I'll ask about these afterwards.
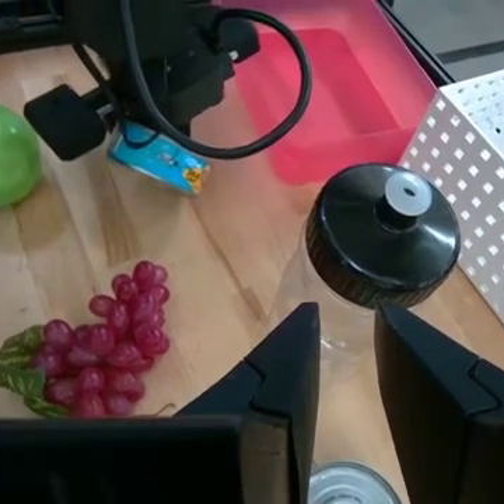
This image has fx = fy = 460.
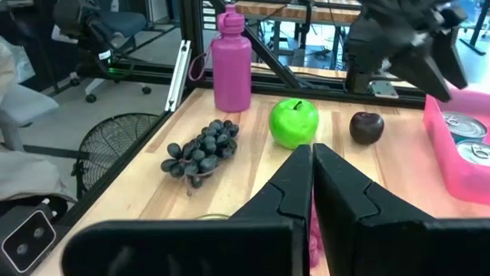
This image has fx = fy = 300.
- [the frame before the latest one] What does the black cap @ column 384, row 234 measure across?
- Probably around 64 millimetres.
